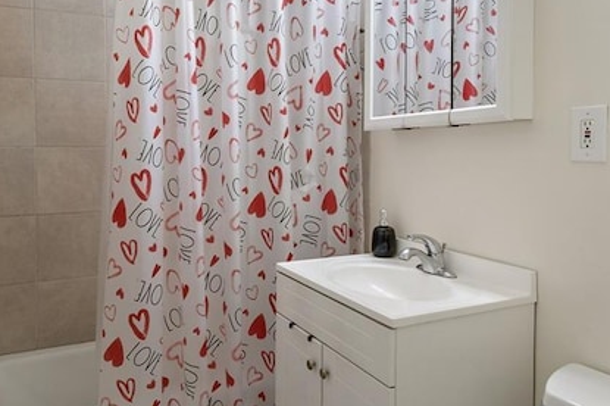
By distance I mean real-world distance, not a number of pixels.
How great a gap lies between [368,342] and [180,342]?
816 millimetres

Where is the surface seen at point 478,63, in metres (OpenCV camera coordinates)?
(0.51, -0.41, 1.52)

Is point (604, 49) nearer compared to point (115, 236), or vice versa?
point (604, 49)

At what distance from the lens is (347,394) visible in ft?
4.60

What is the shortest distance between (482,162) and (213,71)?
99 centimetres

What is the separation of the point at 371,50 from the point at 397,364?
1.20 meters

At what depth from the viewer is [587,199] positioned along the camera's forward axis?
1310 millimetres

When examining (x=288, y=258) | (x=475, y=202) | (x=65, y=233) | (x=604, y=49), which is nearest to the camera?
(x=604, y=49)

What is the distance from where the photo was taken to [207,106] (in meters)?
1.82

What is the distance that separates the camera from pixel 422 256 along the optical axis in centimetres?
170

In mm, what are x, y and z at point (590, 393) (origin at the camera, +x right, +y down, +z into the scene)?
(632, 425, 1157)

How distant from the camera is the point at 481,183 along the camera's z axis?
1.61 m

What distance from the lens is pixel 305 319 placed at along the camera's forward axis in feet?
5.23

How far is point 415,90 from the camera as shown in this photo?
5.81ft

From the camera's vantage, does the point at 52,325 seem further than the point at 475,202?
Yes

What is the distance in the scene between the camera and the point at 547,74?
140cm

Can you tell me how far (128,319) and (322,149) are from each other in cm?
99

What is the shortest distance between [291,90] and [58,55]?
3.86 feet

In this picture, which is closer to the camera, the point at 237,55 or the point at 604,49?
the point at 604,49

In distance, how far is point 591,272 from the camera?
1.30 metres

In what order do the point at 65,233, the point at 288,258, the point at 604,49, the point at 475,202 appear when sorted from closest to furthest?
the point at 604,49 → the point at 475,202 → the point at 288,258 → the point at 65,233

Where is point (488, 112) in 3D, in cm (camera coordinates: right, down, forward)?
(52, -26, 147)

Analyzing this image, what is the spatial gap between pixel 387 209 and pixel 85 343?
160 cm
